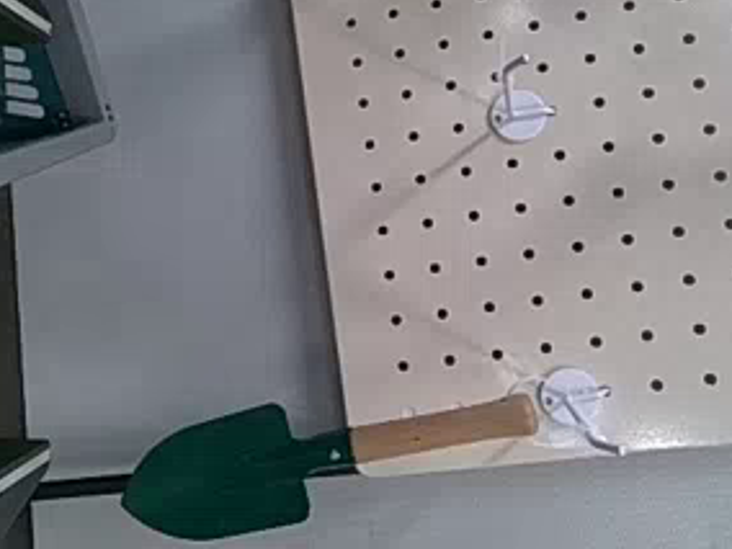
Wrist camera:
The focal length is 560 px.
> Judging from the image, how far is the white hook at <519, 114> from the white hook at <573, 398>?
Approximately 17.6 centimetres.
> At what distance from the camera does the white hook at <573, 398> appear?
32.8 centimetres or so.
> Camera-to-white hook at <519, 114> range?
About 35.0 centimetres from the camera.
